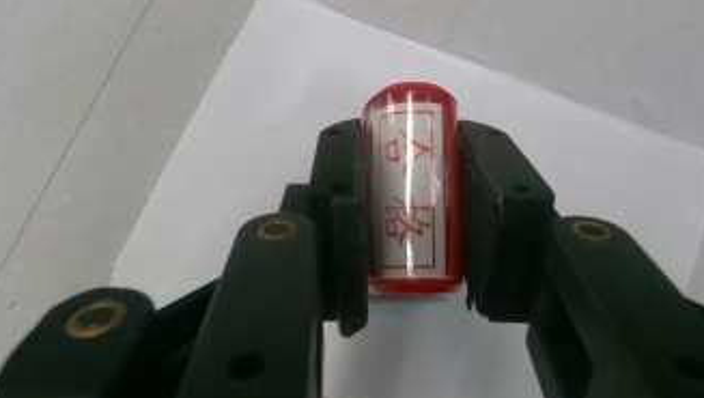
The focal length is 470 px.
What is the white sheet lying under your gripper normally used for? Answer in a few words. Writing or printing on
Say the depth of the spot at pixel <130, 328>. (Unit: cm) 6.1 cm
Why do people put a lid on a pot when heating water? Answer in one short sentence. A lid traps heat, so the water boils sooner.
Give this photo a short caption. Gripper holding a small red cylinder
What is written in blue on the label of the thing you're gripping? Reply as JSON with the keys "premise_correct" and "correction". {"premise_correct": false, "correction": "The writing on the label is red, not blue."}
